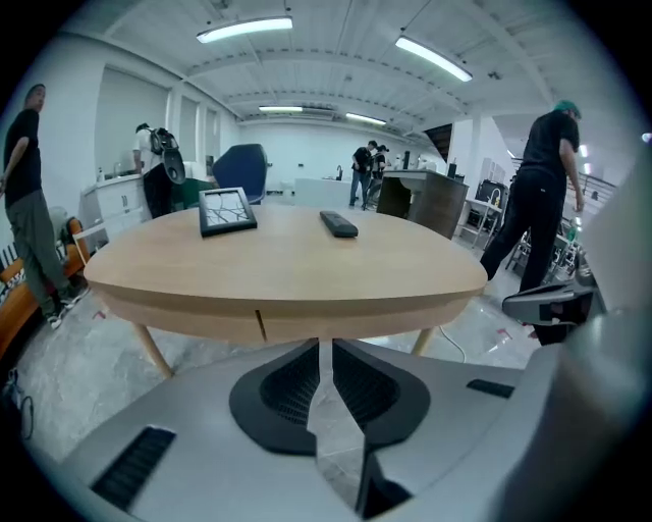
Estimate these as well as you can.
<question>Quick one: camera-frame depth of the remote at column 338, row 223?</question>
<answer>Approximately 0.297 m.</answer>
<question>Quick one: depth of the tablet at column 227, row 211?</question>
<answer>Approximately 0.289 m.</answer>
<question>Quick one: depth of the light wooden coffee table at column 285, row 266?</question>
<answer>Approximately 0.188 m.</answer>
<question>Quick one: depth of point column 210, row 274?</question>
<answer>Approximately 0.155 m.</answer>
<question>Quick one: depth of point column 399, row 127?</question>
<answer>Approximately 3.779 m.</answer>
